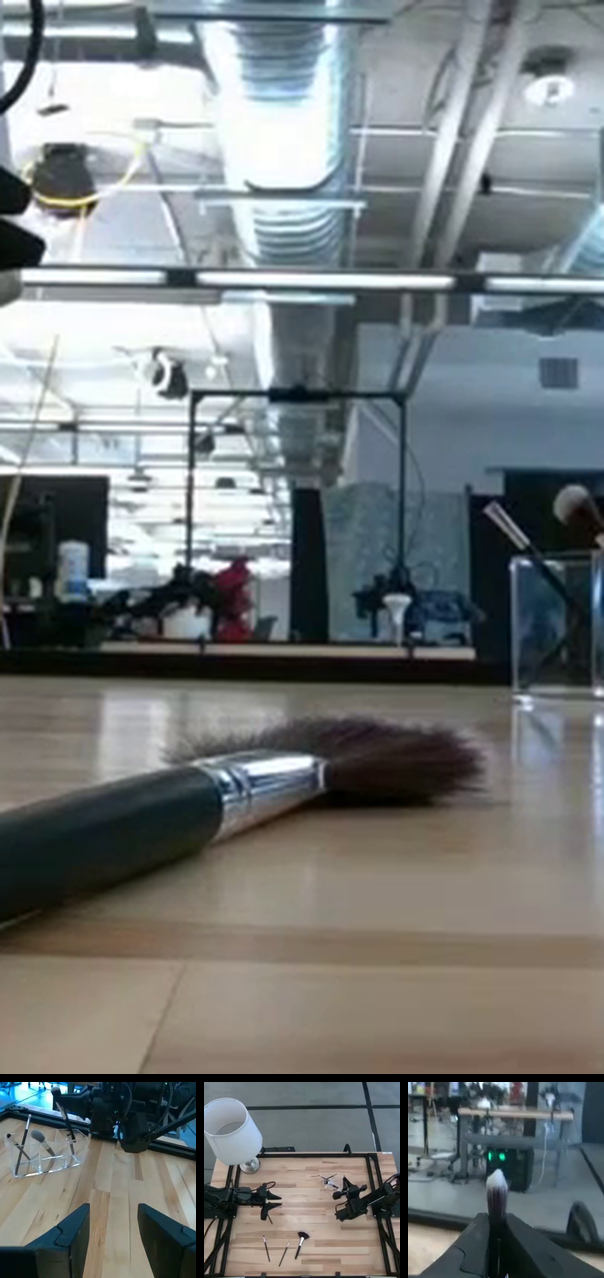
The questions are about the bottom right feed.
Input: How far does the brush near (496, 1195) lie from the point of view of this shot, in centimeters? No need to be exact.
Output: Somewhere near 10 cm.
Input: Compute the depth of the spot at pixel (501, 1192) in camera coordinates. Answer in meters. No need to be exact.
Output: Roughly 0.10 m.
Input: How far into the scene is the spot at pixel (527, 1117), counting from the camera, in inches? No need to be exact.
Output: It's roughly 110 in from the lens.
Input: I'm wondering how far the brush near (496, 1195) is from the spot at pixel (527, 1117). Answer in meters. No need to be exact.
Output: roughly 2.78 m
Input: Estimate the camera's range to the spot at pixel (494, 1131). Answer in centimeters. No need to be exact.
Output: Its depth is about 310 cm.
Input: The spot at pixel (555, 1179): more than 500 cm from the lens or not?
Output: No
